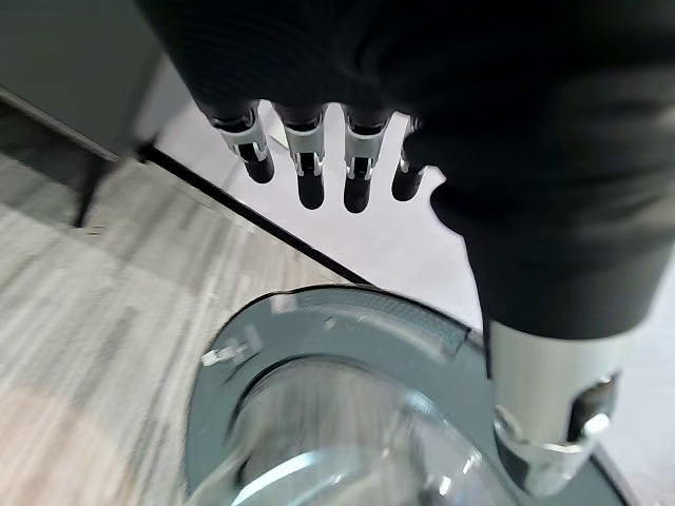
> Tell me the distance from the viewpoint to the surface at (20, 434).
About 17.9 inches.
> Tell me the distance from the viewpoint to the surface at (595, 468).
About 6.5 inches.
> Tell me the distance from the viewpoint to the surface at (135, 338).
About 25.4 inches.
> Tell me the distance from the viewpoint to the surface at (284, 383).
About 10.3 inches.
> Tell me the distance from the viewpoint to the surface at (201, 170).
About 38.8 inches.
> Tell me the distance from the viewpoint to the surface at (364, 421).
About 9.4 inches.
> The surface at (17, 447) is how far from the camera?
About 17.5 inches.
